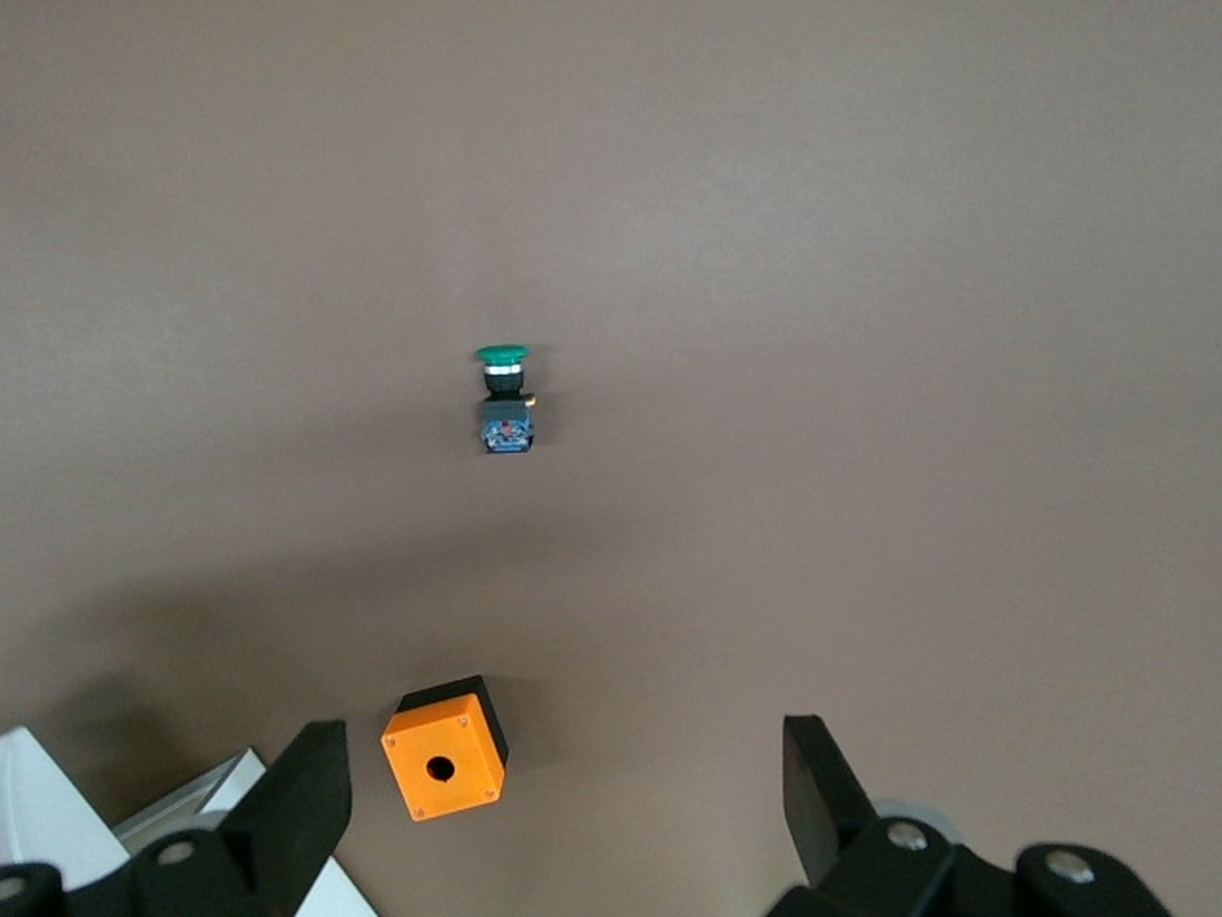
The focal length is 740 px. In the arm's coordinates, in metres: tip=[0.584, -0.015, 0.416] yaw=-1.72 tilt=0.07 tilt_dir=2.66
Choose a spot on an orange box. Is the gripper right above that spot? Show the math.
Orange box: at (443, 740)
Going straight down, the gripper lands at: (608, 437)
Error right in the image ≈ -0.128 m
Error up in the image ≈ -0.226 m
Image right, in the arm's axes = (cos(yaw), sin(yaw)) = (cos(-1.72), sin(-1.72)) = (-0.149, -0.989)
Image up, in the arm's axes = (-sin(yaw), cos(yaw)) = (0.989, -0.149)
Move = error right × image right + error up × image up = -0.128 × (-0.149, -0.989) + (-0.226) × (0.989, -0.149) = (-0.204, 0.160) m
Goal = tip + move = (0.584, -0.015) + (-0.204, 0.160) = (0.380, 0.145) m
Length of the move = √((-0.204)² + 0.160²) = 0.259 m
Lined up (within 0.02 m)? 0.259 ≥ 0.02, so no
